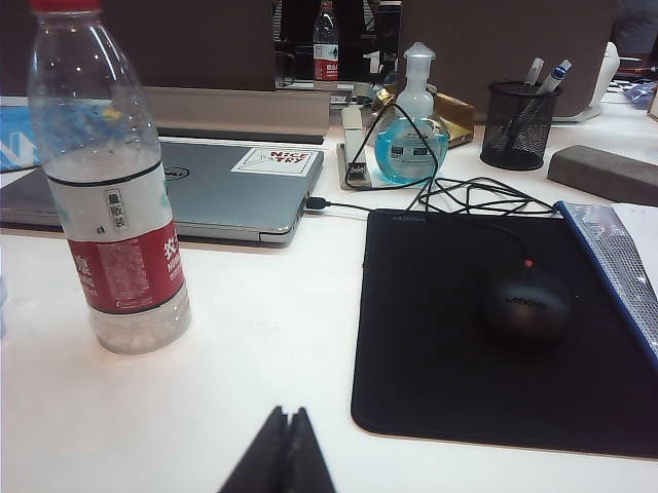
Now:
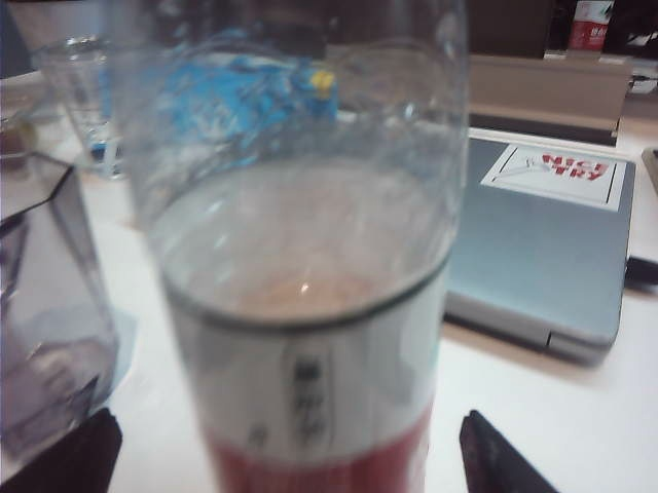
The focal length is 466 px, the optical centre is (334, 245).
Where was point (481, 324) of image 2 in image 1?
[228, 238]
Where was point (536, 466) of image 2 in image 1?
[249, 286]
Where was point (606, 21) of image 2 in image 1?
[335, 58]
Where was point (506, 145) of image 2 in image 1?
[249, 148]
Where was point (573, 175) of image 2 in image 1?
[286, 161]
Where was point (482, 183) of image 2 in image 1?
[232, 170]
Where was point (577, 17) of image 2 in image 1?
[315, 57]
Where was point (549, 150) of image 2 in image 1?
[276, 149]
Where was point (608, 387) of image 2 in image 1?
[289, 253]
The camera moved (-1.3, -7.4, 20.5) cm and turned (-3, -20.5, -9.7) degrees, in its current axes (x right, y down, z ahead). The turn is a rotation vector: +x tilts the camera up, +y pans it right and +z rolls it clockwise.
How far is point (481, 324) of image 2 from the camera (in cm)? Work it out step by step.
Same point in image 1: (228, 238)
Lens distortion: small
Without the rotation = (228, 238) rotated by (3, 20.5, 9.7) degrees = (401, 210)
Parallax in y = 210 − 324 = -114 px
Pixels from centre = 210 − 245 = -35 px
Depth = (focal length × move down − pixels from centre × move ahead) ÷ parallax = (466 × (-7.4) − (-35) × 20.5) ÷ (-114) = (-3448.4 − (-717.5)) ÷ (-114) = -2730.9 ÷ (-114) = 24.0 cm
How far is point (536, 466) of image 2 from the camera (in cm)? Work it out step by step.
Same point in image 1: (249, 286)
Lens distortion: small
Without the rotation = (249, 286) rotated by (3, 20.5, 9.7) degrees = (413, 261)
Parallax in y = 261 − 466 = -205 px
Pixels from centre = 261 − 245 = 16 px
Depth = (focal length × move down − pixels from centre × move ahead) ÷ parallax = (466 × (-7.4) − 16 × 20.5) ÷ (-205) = (-3448.4 − 328) ÷ (-205) = -3776.4 ÷ (-205) = 18.4 cm
